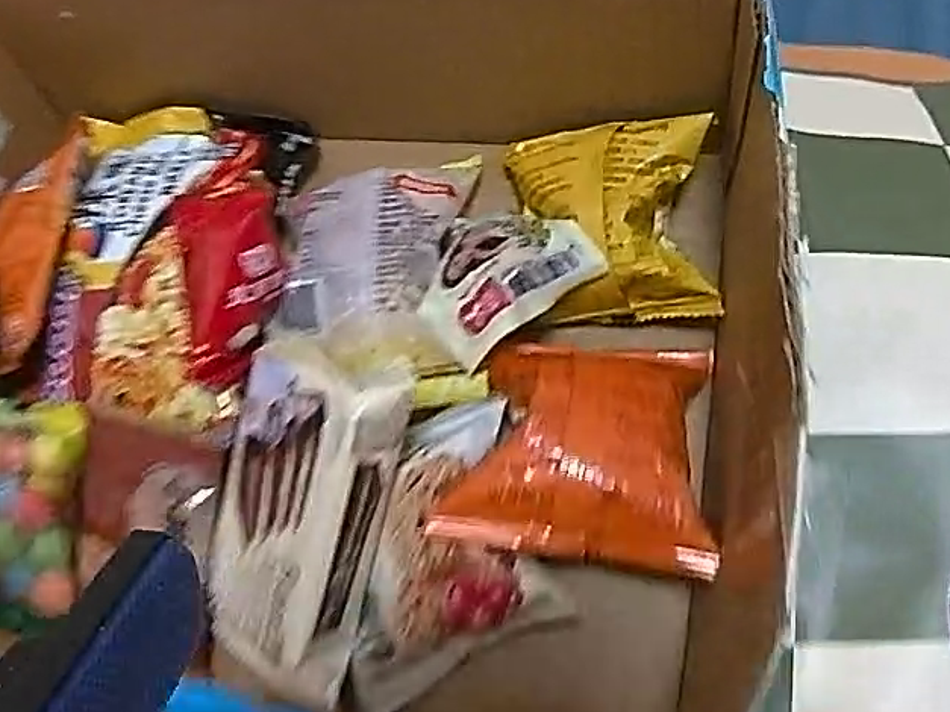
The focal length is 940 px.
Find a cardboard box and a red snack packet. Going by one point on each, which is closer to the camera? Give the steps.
Cardboard box: at (390, 43), depth ≈ 34.4 cm
Red snack packet: at (591, 474), depth ≈ 27.0 cm
Comparison: 27.0 < 34.4
Closer: red snack packet
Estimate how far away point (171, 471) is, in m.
0.289
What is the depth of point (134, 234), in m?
0.330
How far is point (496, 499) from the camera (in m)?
0.270
